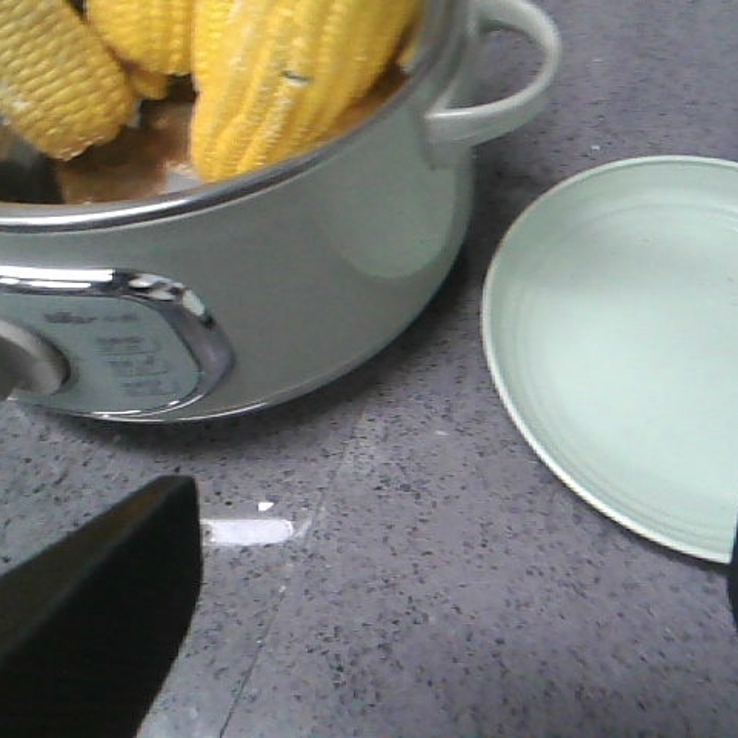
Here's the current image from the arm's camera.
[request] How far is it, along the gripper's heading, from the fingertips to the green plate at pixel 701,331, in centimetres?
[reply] ~21.8 centimetres.
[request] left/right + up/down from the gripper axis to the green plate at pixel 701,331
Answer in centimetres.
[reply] Right by 10.3 centimetres / down by 4.6 centimetres.
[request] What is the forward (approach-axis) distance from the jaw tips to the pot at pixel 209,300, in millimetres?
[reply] ~120 millimetres.
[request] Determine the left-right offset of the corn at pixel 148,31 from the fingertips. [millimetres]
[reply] Left by 128 millimetres.
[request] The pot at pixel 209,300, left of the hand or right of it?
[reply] Left.
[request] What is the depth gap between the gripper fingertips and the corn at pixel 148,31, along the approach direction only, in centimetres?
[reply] ~23.0 centimetres.
